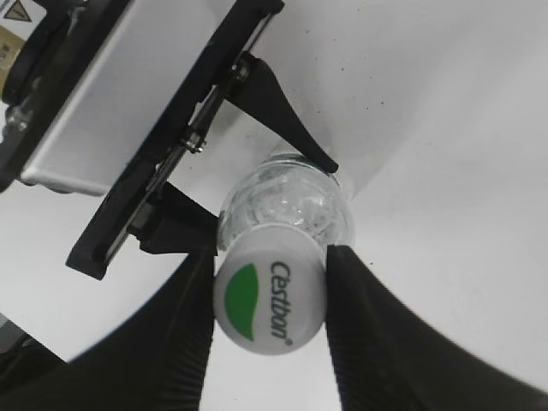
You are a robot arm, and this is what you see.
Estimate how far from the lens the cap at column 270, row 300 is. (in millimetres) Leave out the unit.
109
